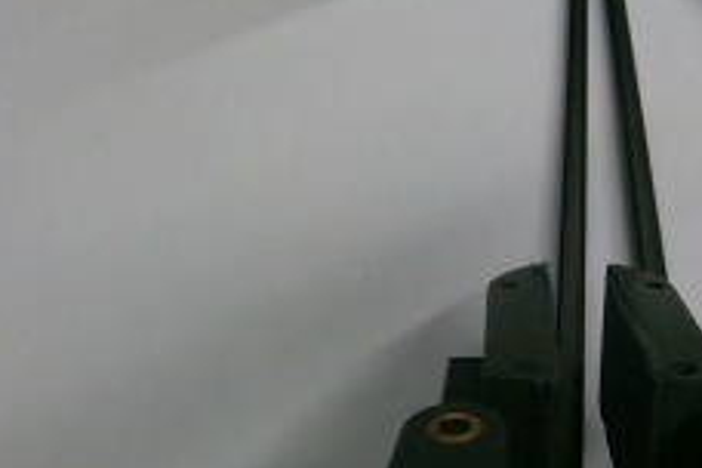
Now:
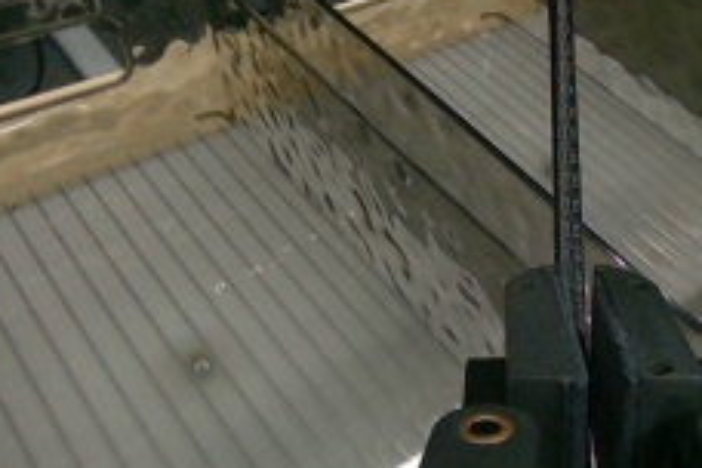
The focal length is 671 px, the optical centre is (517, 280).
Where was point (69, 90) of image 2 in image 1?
out of view
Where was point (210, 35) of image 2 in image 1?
out of view
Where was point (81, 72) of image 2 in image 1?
out of view
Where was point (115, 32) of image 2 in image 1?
out of view
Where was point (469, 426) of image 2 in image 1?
on the gripper
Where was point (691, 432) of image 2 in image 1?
on the gripper
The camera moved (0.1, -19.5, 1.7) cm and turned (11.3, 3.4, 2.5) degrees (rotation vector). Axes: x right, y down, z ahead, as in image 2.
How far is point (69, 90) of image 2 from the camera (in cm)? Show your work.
In image 1: out of view, so can't triangulate
Depth: about 27.1 cm
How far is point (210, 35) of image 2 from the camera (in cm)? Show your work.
In image 1: out of view, so can't triangulate
Depth: about 28.9 cm
